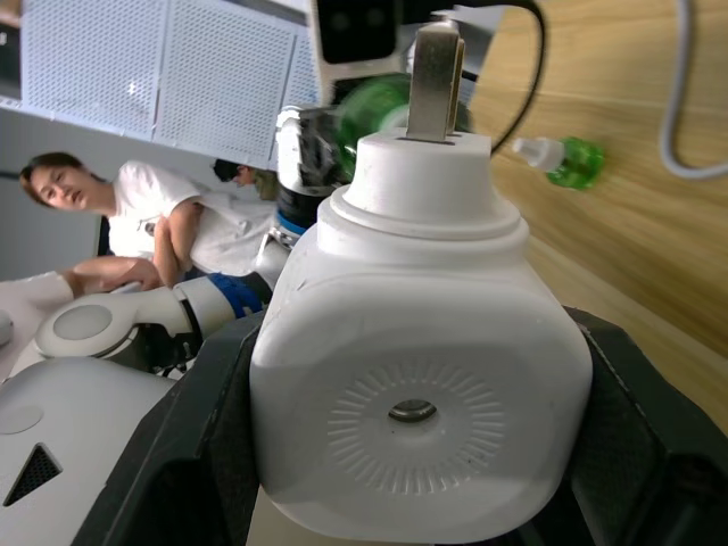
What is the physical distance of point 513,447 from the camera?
0.248 feet

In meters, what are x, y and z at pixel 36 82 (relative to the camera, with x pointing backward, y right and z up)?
(-1.199, -0.908, 0.534)

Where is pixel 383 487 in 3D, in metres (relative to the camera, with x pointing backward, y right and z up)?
(-0.080, 0.004, -0.039)

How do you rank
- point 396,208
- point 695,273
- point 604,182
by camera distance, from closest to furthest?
point 396,208, point 695,273, point 604,182

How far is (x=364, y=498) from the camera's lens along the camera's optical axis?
0.265 feet

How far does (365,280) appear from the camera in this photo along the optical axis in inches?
2.59

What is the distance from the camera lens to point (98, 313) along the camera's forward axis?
1.008 ft

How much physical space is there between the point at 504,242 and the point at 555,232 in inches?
16.33

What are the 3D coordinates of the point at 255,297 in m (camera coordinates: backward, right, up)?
(-0.387, -0.095, -0.020)

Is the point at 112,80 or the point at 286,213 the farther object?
the point at 112,80

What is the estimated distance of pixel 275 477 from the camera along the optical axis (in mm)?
78

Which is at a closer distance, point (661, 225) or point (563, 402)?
point (563, 402)

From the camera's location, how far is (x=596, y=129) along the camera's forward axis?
1.355 feet

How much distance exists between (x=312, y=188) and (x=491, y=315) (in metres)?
0.281

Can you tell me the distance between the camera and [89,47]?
118.5 cm

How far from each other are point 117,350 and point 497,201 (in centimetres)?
29.7

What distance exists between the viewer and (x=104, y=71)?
4.006ft

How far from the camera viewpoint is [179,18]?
1.212 metres

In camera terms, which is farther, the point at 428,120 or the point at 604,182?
the point at 604,182

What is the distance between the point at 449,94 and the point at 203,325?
1.041 feet

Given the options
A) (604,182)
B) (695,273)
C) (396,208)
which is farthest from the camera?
(604,182)

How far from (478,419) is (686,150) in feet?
1.162

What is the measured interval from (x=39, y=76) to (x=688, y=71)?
4.876ft
